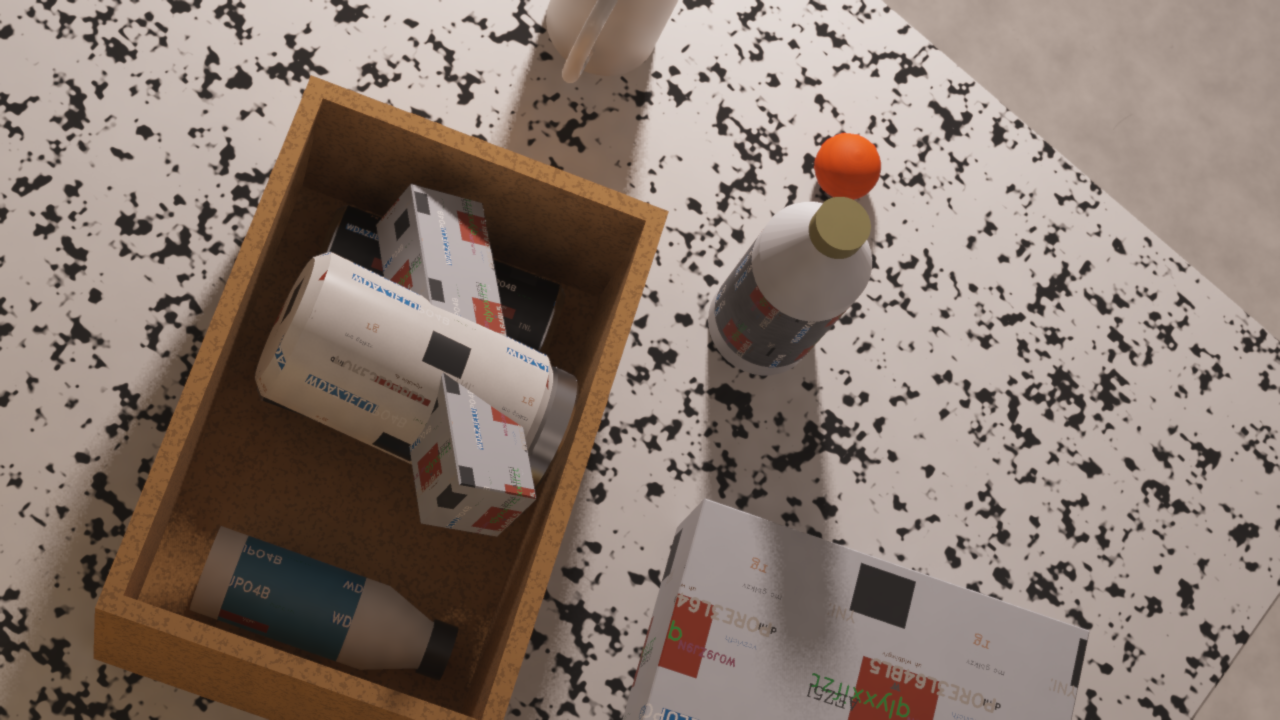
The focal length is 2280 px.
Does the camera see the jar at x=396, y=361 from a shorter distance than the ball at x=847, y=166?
Yes.
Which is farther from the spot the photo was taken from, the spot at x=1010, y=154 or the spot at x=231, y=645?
The spot at x=1010, y=154.
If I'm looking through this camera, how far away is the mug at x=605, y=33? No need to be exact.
Approximately 1.3m.
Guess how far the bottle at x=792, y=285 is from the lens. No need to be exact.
Approximately 1.2m.
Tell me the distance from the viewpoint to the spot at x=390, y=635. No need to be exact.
Approximately 1.2m.
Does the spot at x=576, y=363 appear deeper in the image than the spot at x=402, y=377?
Yes.
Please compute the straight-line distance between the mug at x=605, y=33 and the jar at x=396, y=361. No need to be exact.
Approximately 0.3m.
